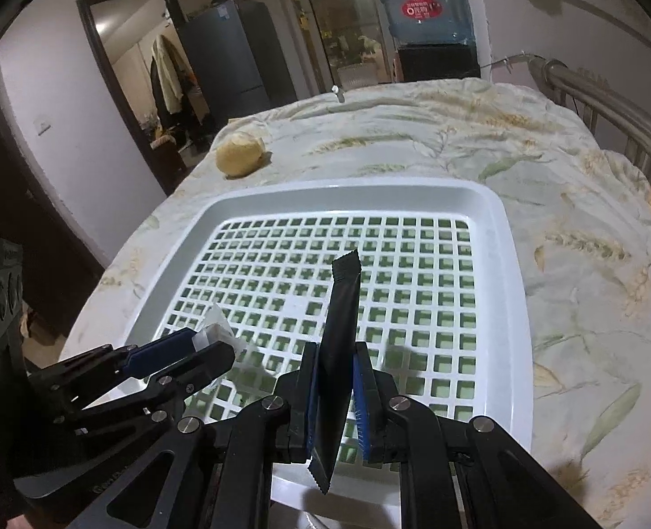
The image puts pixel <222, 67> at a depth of 149.7 centimetres.
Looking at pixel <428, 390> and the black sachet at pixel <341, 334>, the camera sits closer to the black sachet at pixel <341, 334>.
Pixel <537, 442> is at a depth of 9.9 centimetres.
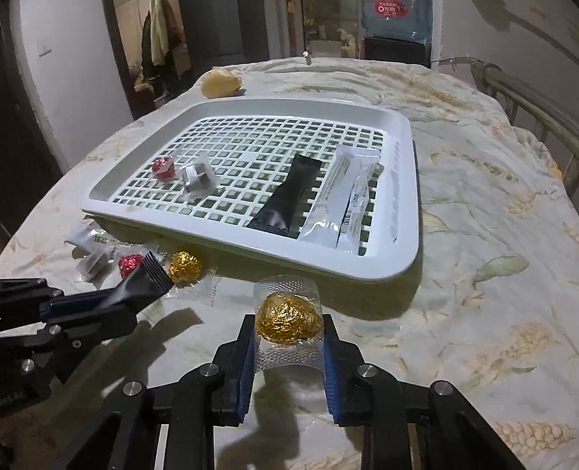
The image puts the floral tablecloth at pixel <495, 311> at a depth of 12.7 centimetres.
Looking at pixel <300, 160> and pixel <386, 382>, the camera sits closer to pixel <386, 382>.
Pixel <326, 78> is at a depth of 49.2 centimetres.
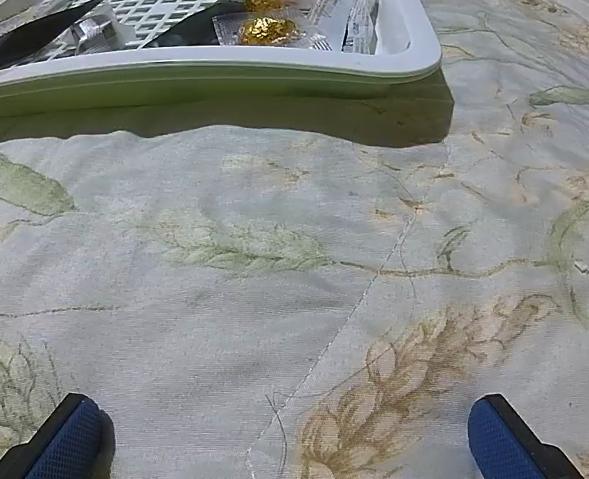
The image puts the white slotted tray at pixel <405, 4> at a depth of 20.4 centimetres.
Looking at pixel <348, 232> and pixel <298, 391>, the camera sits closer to pixel <298, 391>.
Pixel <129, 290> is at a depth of 12.7 centimetres.
